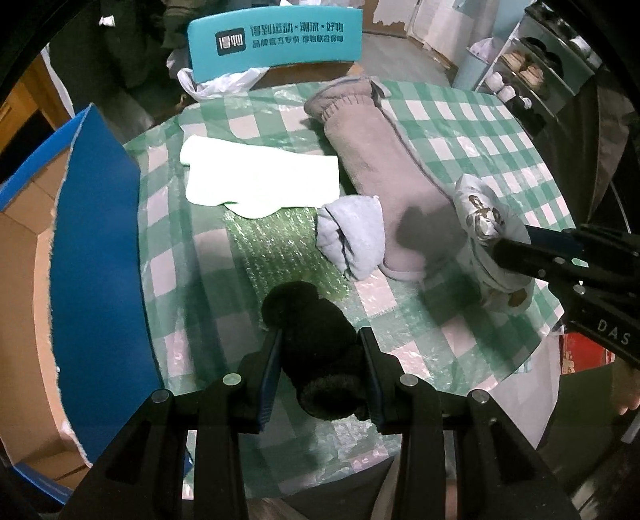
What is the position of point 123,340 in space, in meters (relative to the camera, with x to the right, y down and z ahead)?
(-0.137, 0.054, 0.123)

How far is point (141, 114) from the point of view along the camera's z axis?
0.494 m

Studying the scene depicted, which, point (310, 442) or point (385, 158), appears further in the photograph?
point (385, 158)

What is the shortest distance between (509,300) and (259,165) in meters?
0.232

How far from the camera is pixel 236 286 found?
17.5 cm

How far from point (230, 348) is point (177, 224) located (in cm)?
11.3

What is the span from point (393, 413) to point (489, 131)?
445 mm

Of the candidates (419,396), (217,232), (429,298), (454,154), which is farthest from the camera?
(454,154)

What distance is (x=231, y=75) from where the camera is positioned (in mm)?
333

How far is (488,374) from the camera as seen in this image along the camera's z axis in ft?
0.551

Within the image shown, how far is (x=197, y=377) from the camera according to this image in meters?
0.154

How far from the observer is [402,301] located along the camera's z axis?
0.665ft

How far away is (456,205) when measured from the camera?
0.384 ft

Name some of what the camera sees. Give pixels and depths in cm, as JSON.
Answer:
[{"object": "rolled light-blue sock", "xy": [354, 236], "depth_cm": 17.1}, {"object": "rolled black sock", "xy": [316, 340], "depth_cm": 9.8}, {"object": "green bubble-wrap sheet", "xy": [280, 248], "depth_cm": 18.6}, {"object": "white cloth", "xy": [260, 180], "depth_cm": 19.7}]

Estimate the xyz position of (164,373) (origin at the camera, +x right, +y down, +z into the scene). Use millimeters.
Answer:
(-127, 91, 155)

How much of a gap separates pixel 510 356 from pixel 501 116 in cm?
42.4

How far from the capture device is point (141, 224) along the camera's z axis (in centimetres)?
19.0
